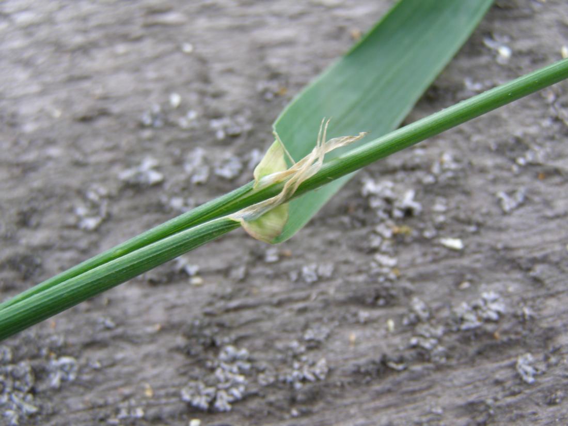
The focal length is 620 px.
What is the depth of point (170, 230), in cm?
6.3
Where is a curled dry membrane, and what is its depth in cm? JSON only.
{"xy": [294, 176], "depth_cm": 6.1}
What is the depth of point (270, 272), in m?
0.090
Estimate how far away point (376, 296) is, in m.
0.088
